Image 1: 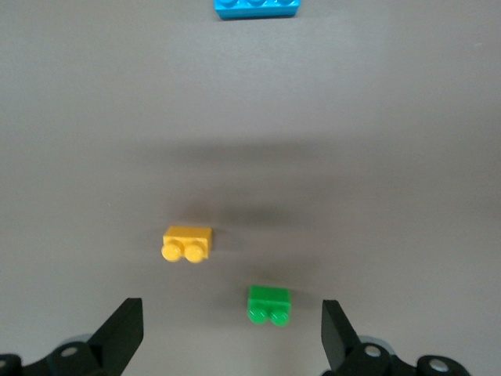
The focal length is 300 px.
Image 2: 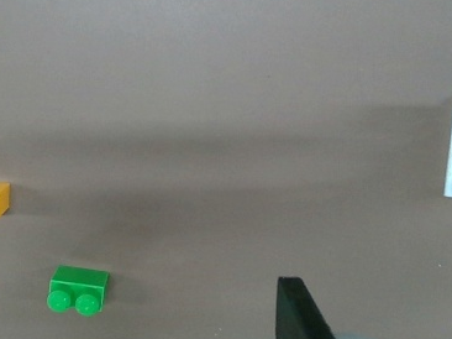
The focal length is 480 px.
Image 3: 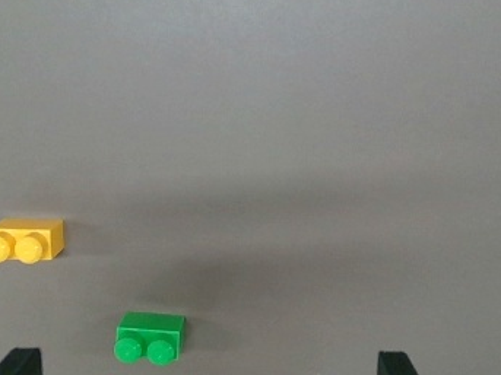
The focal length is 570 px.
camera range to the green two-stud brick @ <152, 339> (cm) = 55
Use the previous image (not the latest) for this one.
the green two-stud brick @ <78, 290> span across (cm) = 7
